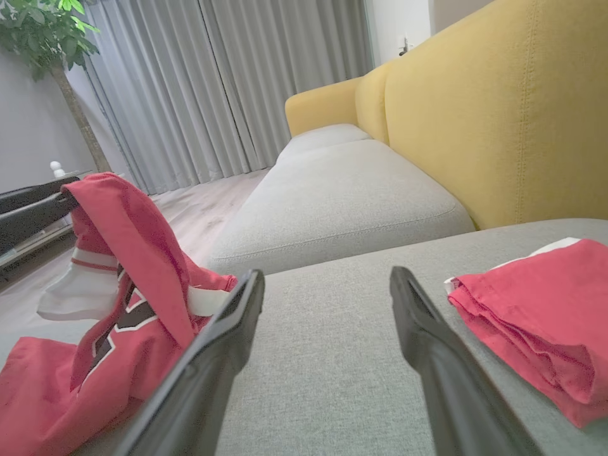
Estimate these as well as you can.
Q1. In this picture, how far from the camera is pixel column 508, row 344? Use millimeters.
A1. 190 mm.

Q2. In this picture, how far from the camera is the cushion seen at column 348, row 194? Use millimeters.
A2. 709 mm.

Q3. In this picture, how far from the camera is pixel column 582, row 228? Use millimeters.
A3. 367 mm.

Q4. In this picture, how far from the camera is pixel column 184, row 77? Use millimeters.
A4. 3455 mm.

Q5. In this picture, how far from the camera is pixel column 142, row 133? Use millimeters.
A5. 3667 mm.

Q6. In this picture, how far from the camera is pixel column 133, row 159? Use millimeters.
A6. 3758 mm.

